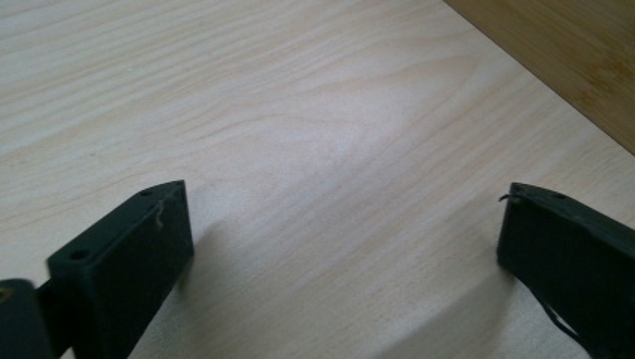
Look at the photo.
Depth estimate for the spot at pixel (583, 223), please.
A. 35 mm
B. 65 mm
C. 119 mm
B
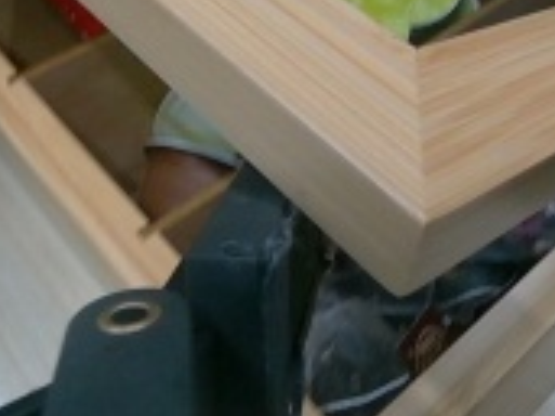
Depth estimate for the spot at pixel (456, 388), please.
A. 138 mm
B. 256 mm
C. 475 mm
A
